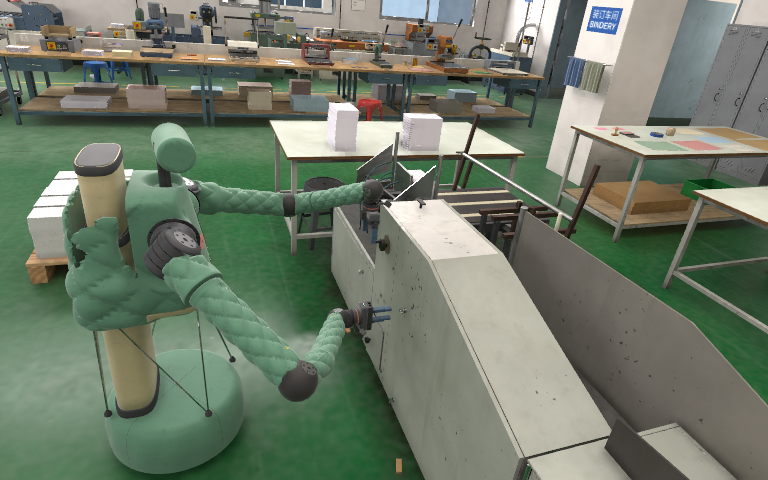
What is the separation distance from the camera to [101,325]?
1.545 metres

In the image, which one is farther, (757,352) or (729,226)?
(729,226)

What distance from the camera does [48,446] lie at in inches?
75.45

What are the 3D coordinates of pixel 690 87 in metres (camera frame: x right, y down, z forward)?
(5.327, -2.651, 8.302)

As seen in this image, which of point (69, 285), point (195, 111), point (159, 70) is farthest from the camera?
point (195, 111)

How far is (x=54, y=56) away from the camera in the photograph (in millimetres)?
5384

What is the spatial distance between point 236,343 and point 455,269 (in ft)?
2.578

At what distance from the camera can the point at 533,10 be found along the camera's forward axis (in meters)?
10.592

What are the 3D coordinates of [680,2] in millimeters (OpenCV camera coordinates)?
(2926, -2344, 4714)

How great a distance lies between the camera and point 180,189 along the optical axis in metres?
1.559

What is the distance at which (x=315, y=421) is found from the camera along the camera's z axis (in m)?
2.145

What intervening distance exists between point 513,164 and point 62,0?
30.812 feet

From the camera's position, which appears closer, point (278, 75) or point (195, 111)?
point (195, 111)

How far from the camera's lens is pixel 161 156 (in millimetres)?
1457

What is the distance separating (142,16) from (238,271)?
319.52 inches

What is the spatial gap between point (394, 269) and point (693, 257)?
3220mm

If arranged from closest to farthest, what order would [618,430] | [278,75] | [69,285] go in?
[618,430]
[69,285]
[278,75]

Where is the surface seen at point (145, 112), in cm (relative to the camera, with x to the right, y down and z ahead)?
(-299.2, -160.0, 599.3)

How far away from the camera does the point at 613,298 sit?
5.363 ft

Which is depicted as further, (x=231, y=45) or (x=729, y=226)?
(x=231, y=45)

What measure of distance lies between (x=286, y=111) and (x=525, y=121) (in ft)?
13.713

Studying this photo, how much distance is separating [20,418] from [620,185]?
480.5cm

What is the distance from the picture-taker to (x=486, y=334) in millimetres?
1528
